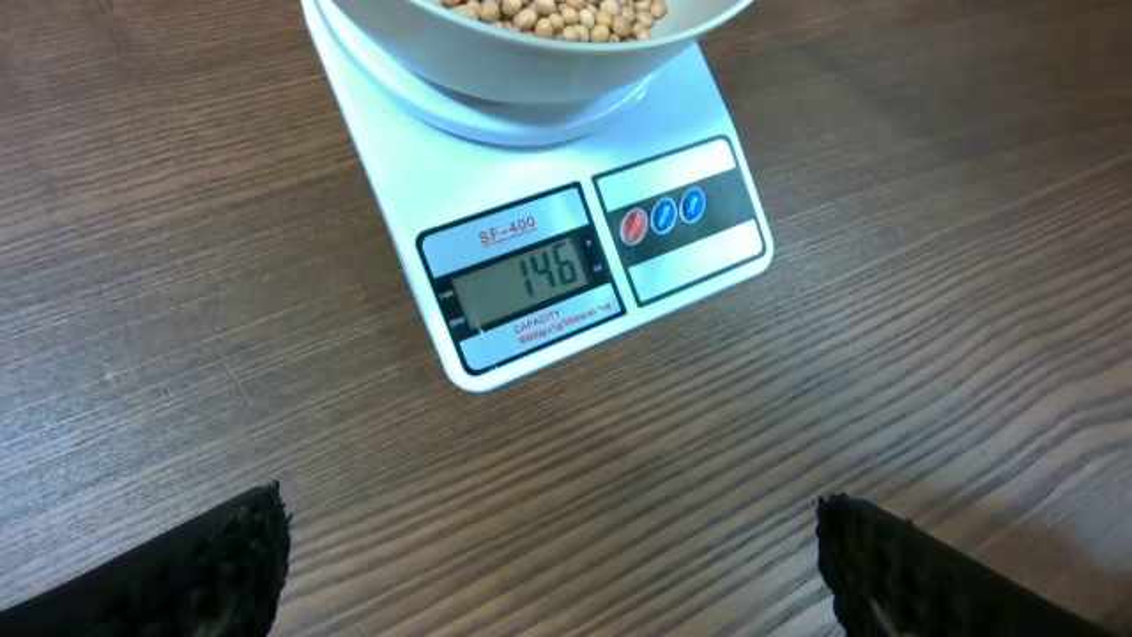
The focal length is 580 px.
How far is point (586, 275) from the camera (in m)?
0.224
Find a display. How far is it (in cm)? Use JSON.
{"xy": [536, 275], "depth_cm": 21.8}
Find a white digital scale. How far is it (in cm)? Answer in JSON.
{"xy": [579, 222], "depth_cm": 22.4}
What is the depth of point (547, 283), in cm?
21.9
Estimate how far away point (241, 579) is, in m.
0.083
